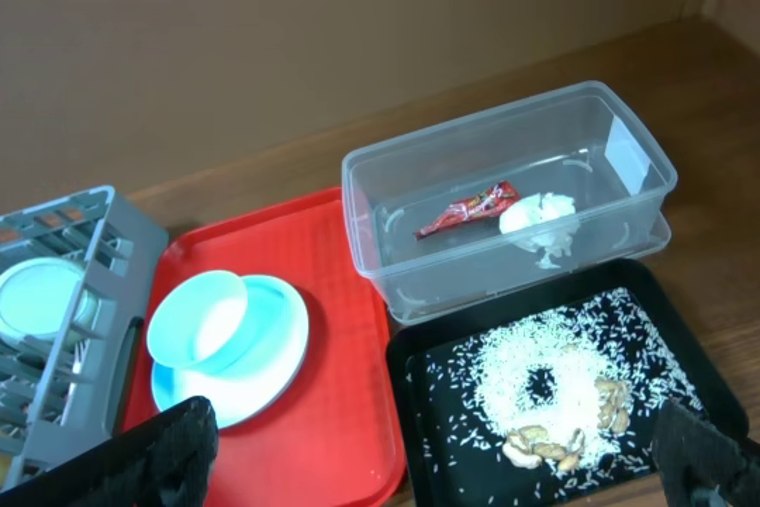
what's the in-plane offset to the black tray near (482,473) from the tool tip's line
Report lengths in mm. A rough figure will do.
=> Move the gripper 40 millimeters to the right and 269 millimeters down.
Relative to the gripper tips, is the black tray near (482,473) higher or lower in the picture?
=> In the picture, the black tray near (482,473) appears lower than the gripper tips.
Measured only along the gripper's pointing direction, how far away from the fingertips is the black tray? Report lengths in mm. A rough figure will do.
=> Close to 210 millimeters.
